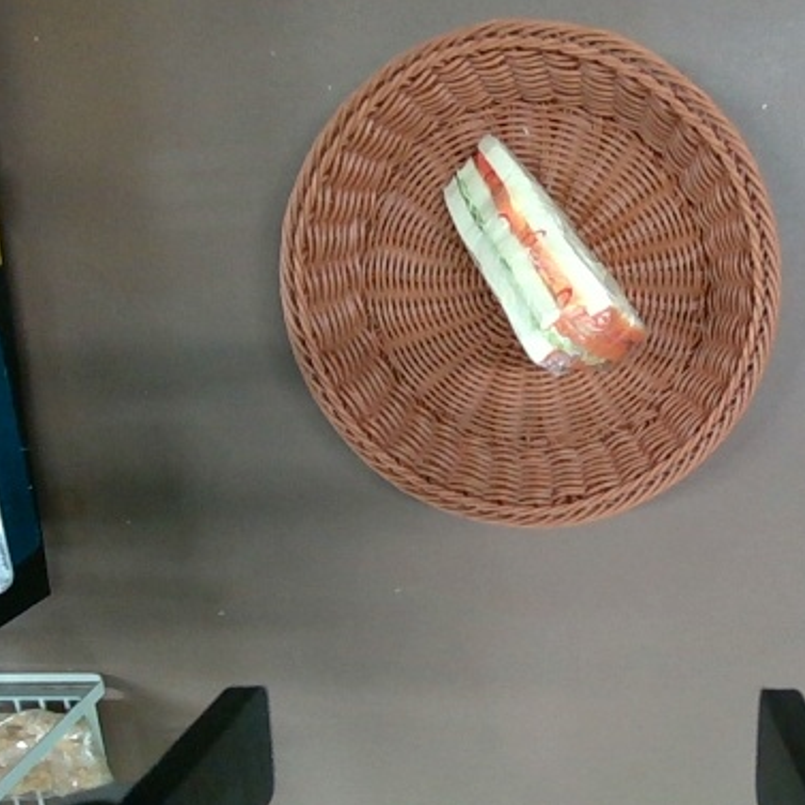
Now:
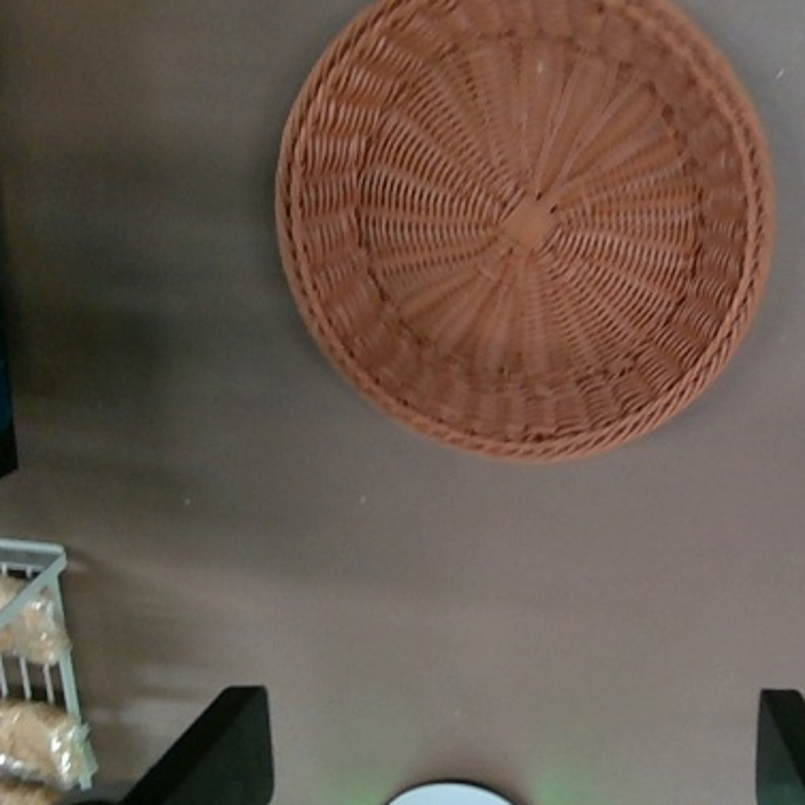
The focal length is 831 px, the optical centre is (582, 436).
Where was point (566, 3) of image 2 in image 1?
[543, 65]
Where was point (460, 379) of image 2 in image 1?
[482, 451]
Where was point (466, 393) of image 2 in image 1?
[490, 464]
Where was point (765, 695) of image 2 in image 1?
on the gripper
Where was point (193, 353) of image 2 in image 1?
[215, 458]
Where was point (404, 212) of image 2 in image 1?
[409, 290]
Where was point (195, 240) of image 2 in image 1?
[209, 344]
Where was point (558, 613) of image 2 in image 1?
[613, 692]
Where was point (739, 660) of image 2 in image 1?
out of view
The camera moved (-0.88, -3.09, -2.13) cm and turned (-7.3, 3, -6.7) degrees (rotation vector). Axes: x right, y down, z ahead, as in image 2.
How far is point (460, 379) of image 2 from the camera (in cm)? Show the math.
In image 1: (482, 451)
Lens distortion: small
Corrected for the turn = (482, 451) rotated by (7.3, -3, 6.7) degrees = (442, 330)
Shift in y = 330 − 379 = -49 px
Pixels from centre = 330 − 436 = -106 px
Depth = (focal length × move down − pixels from centre × move ahead) / shift = (831 × (-3.09) − (-106) × (-2.13)) / (-49) = (-2567.79 − 225.78) / (-49) = -2793.57 / (-49) = 57.0 cm
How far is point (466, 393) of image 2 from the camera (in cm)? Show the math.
In image 1: (490, 464)
Lens distortion: small
Corrected for the turn = (490, 464) rotated by (7.3, -3, 6.7) degrees = (449, 344)
Shift in y = 344 − 393 = -49 px
Pixels from centre = 344 − 436 = -92 px
Depth = (focal length × move down − pixels from centre × move ahead) / shift = (831 × (-3.09) − (-92) × (-2.13)) / (-49) = (-2567.79 − 195.96) / (-49) = -2763.75 / (-49) = 56.4 cm
